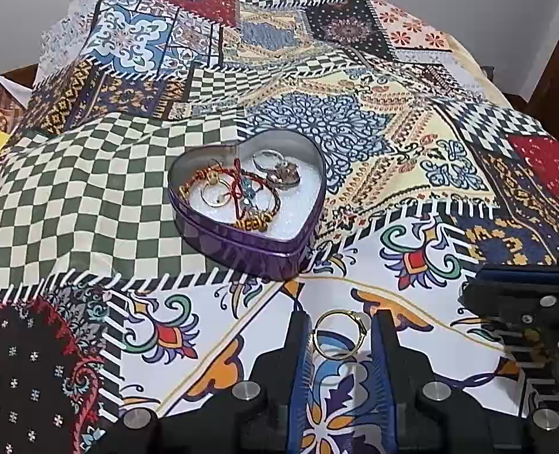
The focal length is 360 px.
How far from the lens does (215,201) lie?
216 millimetres

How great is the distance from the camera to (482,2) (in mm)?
1313

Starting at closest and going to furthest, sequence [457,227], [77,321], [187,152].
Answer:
[77,321] → [457,227] → [187,152]

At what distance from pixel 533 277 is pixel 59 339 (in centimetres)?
23.7

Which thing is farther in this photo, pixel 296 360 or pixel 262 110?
pixel 262 110

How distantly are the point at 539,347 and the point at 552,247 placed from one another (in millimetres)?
84

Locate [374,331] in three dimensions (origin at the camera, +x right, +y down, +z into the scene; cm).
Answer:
(3.0, 3.4, 11.0)

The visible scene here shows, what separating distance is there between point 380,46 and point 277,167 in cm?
49.9

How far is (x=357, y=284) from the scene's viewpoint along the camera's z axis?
0.565ft

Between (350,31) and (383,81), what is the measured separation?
1.202 ft

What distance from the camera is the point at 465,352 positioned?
0.448 ft

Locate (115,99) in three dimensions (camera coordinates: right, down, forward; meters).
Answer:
(-0.192, -0.142, 0.366)

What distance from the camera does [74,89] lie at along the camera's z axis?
0.337 meters

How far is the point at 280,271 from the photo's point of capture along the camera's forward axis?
200 millimetres

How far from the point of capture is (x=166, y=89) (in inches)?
15.82

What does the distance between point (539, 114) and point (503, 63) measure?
398mm

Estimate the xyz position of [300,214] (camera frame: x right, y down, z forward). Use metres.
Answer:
(0.012, -0.007, 0.205)

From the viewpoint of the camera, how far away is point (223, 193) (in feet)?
0.721

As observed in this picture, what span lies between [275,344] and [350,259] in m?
0.060

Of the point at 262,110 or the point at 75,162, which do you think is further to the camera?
the point at 262,110

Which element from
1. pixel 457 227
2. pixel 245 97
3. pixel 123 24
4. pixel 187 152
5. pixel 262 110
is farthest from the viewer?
pixel 123 24

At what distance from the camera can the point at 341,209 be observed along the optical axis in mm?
236
